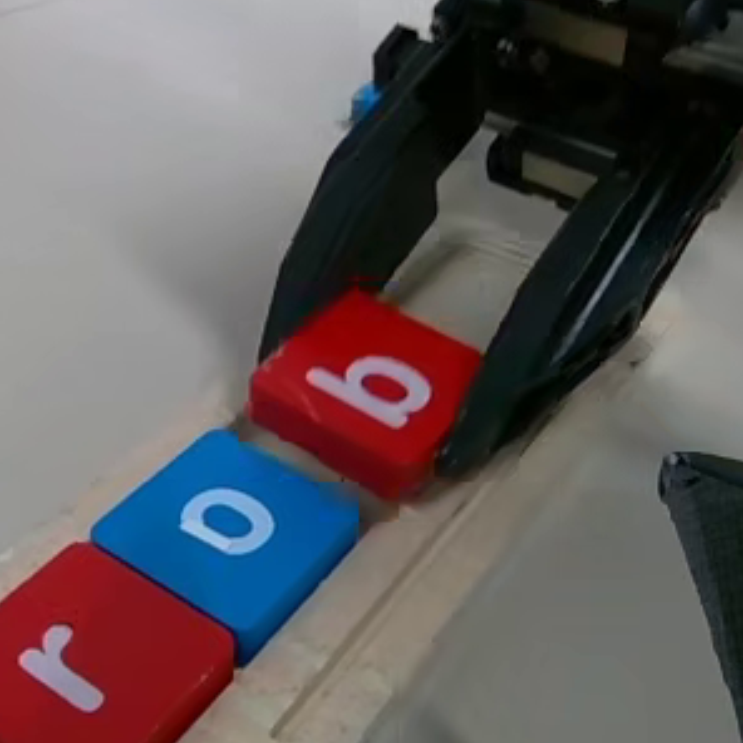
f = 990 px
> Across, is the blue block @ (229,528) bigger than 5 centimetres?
No.
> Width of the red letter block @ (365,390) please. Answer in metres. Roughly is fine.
0.03
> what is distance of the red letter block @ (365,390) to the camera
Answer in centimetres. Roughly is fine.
16
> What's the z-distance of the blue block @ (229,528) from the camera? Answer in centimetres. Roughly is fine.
15
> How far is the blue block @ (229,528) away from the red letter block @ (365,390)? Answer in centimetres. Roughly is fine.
3
